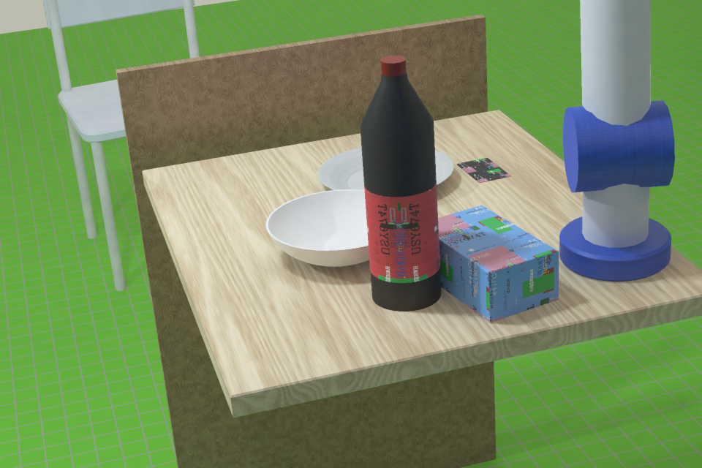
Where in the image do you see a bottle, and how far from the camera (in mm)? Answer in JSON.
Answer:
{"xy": [401, 194], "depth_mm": 1483}

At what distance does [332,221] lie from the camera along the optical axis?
1.773 metres

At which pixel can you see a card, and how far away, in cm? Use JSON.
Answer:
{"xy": [483, 170], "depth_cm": 194.0}

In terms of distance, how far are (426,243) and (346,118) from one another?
0.715 m

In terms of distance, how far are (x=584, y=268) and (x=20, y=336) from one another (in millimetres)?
1997

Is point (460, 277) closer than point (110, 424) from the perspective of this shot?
Yes

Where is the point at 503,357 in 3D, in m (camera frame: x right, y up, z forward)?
(0.181, -0.147, 1.489)

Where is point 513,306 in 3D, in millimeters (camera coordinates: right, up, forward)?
(197, -87, 1519)

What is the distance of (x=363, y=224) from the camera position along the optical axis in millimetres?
1763

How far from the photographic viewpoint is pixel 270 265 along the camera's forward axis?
1694mm

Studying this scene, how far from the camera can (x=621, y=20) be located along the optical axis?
1493 millimetres

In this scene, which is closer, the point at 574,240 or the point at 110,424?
the point at 574,240

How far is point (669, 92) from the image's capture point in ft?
14.859

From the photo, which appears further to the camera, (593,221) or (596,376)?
(596,376)

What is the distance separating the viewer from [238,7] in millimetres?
6025

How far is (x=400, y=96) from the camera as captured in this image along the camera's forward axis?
1455 millimetres

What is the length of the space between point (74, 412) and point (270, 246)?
1300mm

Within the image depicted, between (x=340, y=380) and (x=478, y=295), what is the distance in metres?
0.208

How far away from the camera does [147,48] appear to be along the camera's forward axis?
550.2 cm
